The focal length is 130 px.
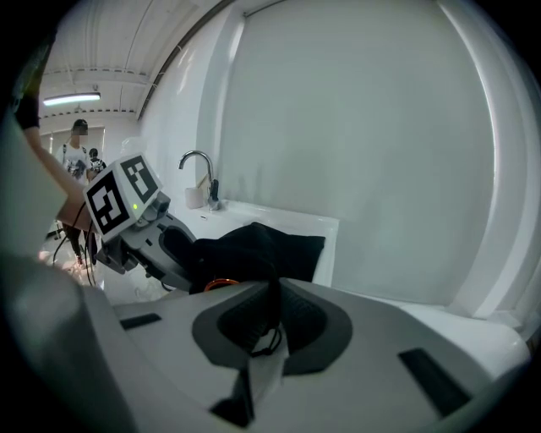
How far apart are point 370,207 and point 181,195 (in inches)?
44.36

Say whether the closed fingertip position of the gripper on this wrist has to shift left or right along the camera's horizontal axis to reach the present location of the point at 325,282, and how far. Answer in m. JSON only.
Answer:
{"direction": "right", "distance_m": 0.091}

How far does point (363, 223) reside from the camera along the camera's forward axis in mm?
450

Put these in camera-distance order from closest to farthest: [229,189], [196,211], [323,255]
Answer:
[323,255]
[196,211]
[229,189]

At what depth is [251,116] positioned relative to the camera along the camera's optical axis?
596 mm

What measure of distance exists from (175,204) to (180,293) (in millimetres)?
642

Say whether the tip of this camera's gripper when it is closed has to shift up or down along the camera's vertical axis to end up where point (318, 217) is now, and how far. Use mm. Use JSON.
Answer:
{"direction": "up", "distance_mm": 39}

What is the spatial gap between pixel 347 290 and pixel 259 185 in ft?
2.267

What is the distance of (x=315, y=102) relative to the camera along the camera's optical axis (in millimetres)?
436

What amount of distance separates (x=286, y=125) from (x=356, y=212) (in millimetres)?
489

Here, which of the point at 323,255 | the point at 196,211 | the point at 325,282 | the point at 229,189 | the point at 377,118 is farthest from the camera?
the point at 229,189

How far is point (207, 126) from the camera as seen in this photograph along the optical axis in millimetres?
656

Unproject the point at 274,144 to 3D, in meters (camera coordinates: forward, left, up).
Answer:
(0.567, -0.005, 0.334)

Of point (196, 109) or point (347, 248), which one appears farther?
point (196, 109)

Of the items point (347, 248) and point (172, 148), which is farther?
point (172, 148)

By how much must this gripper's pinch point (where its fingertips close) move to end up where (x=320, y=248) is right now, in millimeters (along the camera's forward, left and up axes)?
(166, -114, -25)

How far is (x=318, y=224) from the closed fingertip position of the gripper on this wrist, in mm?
325

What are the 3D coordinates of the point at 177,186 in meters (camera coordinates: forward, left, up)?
(0.835, 0.739, 0.210)

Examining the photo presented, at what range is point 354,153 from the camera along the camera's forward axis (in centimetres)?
41.8

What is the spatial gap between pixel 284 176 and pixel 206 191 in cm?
38.8

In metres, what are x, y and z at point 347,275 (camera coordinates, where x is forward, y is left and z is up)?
(0.511, -0.342, -0.286)

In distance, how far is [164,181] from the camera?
3.260 feet

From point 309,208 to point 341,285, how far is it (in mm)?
408

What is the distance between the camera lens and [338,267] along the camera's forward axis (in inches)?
20.63

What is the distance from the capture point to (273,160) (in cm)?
58.6

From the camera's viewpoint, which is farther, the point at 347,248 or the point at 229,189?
the point at 229,189

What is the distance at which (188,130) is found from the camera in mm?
648
